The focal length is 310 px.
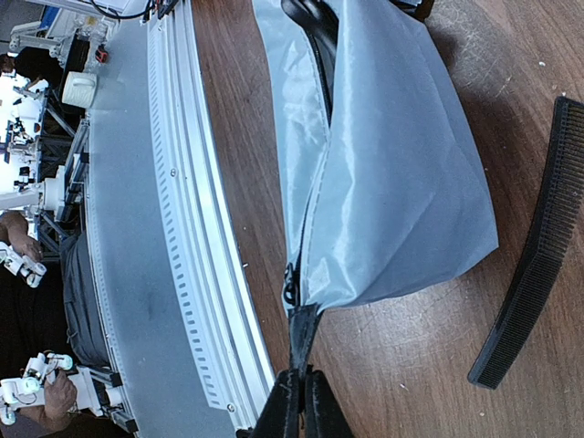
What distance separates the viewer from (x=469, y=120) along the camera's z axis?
0.15 meters

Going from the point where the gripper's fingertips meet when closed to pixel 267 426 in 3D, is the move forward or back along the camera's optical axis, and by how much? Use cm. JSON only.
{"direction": "back", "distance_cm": 3.1}

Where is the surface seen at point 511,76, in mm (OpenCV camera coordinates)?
(124, -81, 136)

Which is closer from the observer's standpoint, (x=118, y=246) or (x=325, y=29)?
(x=325, y=29)

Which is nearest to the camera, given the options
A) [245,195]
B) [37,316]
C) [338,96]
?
[338,96]

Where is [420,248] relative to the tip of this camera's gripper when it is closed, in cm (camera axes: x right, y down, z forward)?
(4.2, -4.3, 1.0)

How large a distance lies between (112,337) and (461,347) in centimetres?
65.2

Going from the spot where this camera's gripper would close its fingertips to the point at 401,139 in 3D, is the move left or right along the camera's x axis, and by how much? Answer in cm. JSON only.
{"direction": "right", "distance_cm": 3.4}

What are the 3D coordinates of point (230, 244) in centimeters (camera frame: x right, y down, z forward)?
(-6.2, 2.6, 28.6)

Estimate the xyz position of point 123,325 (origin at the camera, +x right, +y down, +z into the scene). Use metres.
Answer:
(-0.320, 0.201, 0.489)

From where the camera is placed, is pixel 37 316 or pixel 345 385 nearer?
pixel 345 385

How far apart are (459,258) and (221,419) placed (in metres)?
0.33

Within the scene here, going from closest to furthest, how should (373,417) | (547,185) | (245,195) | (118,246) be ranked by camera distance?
1. (547,185)
2. (373,417)
3. (245,195)
4. (118,246)

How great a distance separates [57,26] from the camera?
0.65 m

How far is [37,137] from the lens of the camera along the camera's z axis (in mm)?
2406

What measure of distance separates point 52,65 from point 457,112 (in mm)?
3730

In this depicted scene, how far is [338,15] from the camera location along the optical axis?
114mm

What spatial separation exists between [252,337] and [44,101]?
12.326 ft

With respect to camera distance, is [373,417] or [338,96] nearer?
[338,96]

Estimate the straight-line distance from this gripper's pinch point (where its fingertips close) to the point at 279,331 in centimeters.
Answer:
16.2

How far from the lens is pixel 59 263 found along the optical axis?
2.729 ft

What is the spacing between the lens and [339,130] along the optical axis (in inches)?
3.82

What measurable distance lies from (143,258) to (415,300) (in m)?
0.38

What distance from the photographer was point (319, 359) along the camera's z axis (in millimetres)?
221

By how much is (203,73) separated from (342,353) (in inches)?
12.77

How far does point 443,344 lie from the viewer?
163mm

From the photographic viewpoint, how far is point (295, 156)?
5.46 inches
